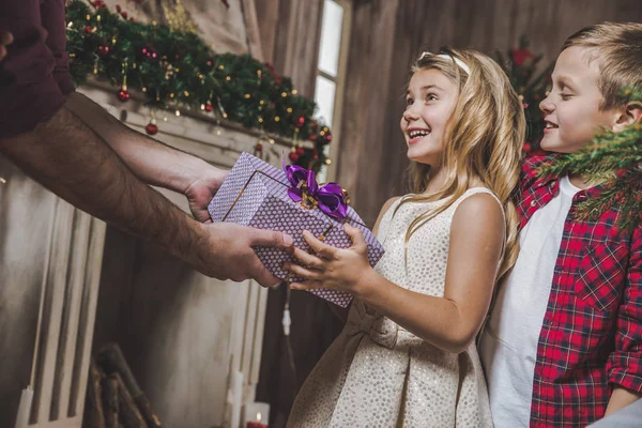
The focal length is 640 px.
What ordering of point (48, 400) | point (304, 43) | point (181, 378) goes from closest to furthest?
point (48, 400) < point (181, 378) < point (304, 43)

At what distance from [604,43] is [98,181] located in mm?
1093

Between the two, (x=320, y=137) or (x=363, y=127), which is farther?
(x=363, y=127)

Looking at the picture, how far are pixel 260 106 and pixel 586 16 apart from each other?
291 cm

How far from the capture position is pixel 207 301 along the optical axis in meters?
2.99

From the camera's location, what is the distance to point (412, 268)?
142cm

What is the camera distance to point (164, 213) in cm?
128

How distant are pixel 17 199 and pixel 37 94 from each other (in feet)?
3.77

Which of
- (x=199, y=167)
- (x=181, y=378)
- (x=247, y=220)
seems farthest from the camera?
(x=181, y=378)

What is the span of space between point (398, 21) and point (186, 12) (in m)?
2.02

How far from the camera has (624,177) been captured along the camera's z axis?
84 centimetres

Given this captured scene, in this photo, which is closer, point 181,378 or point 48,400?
point 48,400

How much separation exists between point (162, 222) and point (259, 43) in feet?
6.85

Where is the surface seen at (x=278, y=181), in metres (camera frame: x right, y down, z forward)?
(-0.09, -0.07, 1.32)

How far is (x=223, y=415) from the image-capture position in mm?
2979

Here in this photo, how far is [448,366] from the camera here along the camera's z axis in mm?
1364

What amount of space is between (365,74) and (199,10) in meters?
1.60

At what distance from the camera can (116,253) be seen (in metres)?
2.92

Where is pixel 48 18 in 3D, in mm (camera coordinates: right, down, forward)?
(-561, -403, 1326)

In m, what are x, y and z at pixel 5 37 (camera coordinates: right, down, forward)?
(-0.41, -0.23, 0.84)

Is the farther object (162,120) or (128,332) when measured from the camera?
(128,332)

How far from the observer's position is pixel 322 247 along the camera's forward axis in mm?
1255

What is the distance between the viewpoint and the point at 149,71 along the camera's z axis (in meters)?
2.30
